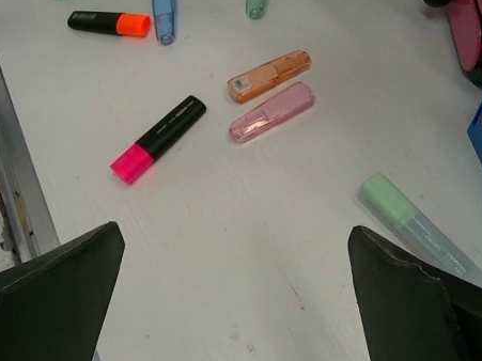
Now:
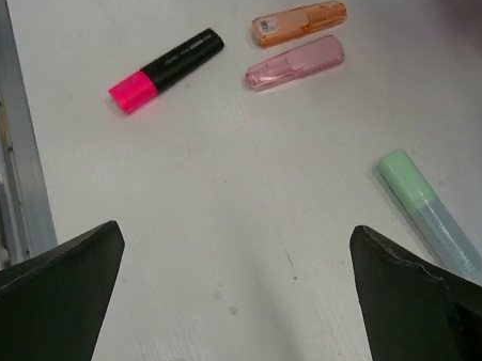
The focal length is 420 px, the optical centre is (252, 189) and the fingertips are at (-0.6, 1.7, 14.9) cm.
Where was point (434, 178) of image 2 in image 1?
[414, 194]
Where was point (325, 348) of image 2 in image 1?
out of view
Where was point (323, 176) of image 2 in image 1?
[313, 210]
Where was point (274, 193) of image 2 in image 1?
[271, 233]
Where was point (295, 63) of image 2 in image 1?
[271, 112]
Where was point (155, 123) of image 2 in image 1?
[155, 187]
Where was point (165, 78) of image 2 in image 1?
[158, 146]
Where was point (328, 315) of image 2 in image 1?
[338, 338]
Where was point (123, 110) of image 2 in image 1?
[125, 181]
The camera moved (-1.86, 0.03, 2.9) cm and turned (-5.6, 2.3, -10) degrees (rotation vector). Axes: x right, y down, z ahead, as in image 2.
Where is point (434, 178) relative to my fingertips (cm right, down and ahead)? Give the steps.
Same point in image 1: (414, 194)
Lens distortion: small
With the camera's turn undone = (414, 194) rotated by (5.6, -2.3, 10) degrees = (395, 180)
Shift in x = 395 - 434 = -39 px
Pixels from centre = 395 - 252 = 143 px
Depth = (focal length × move right - pixels from centre × move ahead) / shift = (420 × (-1.86) - 143 × 2.9) / (-39) = (-781.2 - 414.7) / (-39) = -1195.9 / (-39) = 30.7 cm
Right of the camera = (x - centre x) × depth / focal length = (434 - 252) × 30.7 / 420 = 13.3 cm
Down from the camera = (y - centre y) × depth / focal length = (178 - 189) × 30.7 / 420 = -0.8 cm
From the fingertips = (right, down, depth) - fingertips = (13.3, -0.8, 30.7) - (-0.6, 1.7, 14.9) = (13.9, -2.5, 15.8) cm
Is that point where the fingertips would close? no
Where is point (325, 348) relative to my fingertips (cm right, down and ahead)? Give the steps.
Same point in image 1: out of view, so can't triangulate
Estimated depth ≈ 27.3 cm
Right of the camera ≈ 4.8 cm
Down from the camera ≈ 10.5 cm
From the fingertips = (right, down, depth) - fingertips = (4.8, 10.5, 27.3) - (-0.6, 1.7, 14.9) = (5.4, 8.8, 12.4) cm
Is that point where the fingertips would close? no
